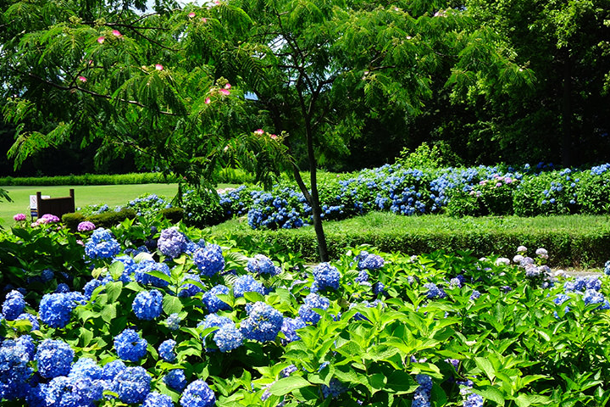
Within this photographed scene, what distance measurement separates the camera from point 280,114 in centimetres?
883

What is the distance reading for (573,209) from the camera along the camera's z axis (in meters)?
16.0

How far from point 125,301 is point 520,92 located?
1880 centimetres

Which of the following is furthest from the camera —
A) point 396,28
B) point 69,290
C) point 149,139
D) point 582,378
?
point 396,28

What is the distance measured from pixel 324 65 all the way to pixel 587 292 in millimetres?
4925

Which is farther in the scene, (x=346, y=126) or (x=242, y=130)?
(x=346, y=126)

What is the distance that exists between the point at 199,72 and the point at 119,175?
42157 mm

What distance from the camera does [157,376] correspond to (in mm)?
3202

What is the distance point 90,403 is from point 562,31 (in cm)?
1923

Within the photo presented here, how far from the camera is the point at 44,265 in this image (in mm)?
4211

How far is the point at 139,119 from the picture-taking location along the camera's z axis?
235 inches

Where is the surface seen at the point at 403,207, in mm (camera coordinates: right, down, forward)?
(2454, 98, 17544)

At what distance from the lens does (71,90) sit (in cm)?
522

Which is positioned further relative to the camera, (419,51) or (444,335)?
(419,51)

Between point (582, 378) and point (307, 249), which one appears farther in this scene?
point (307, 249)

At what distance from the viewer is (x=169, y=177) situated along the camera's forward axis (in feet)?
19.9

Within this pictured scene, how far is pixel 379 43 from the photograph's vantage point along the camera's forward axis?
7.65 meters

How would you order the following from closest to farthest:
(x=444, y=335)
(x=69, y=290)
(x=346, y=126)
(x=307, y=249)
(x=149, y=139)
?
(x=444, y=335) → (x=69, y=290) → (x=149, y=139) → (x=346, y=126) → (x=307, y=249)

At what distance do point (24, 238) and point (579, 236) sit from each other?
8.49 metres

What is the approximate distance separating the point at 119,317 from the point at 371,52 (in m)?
5.53

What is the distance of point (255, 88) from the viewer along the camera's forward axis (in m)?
7.59

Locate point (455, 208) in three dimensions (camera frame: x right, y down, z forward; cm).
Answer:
(361, 11, 1687)

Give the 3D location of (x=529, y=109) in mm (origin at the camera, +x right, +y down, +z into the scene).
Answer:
(7753, -3230, 24455)
